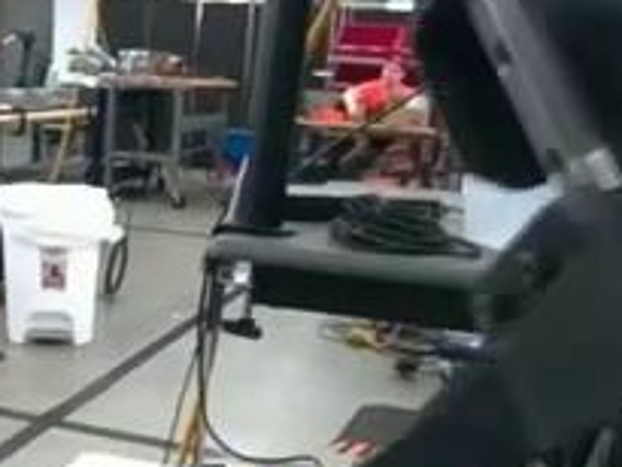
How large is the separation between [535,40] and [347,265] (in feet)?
2.585

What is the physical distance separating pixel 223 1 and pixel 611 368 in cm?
612.2

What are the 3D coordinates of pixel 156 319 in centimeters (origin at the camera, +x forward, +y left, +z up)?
(424.7, 68.4, -37.9)

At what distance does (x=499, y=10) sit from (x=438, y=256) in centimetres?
80.4

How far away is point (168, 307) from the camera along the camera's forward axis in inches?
176.08

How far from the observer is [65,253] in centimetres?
372.0

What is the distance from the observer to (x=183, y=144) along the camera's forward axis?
6306 millimetres

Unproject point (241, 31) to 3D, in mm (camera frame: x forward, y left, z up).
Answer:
(6142, 451, 1213)

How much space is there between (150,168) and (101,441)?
336.9cm

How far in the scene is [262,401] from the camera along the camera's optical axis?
3396 millimetres

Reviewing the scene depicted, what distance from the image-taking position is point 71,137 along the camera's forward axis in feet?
17.737

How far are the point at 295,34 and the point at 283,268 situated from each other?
22.8cm

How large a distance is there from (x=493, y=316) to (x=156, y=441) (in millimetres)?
2939

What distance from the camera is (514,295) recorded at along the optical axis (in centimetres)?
16.1

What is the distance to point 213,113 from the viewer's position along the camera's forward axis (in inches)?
250.77

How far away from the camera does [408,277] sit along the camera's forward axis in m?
0.939

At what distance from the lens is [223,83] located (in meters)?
6.002

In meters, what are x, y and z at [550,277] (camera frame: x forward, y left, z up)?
(0.151, -0.034, -0.007)
